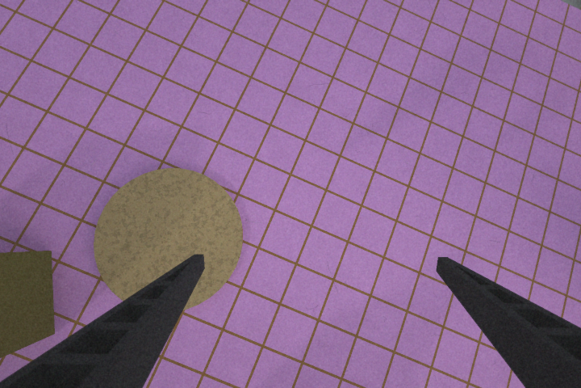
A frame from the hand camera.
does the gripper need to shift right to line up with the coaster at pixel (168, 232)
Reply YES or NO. NO.
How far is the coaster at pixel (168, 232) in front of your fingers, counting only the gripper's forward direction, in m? That'd be 0.062 m.
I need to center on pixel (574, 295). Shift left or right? Right, that's it.
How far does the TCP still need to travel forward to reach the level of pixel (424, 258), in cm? That'd be 7.7 cm.
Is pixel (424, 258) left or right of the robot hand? Right.
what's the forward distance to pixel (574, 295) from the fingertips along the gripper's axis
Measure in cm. Close to 7.8 cm.
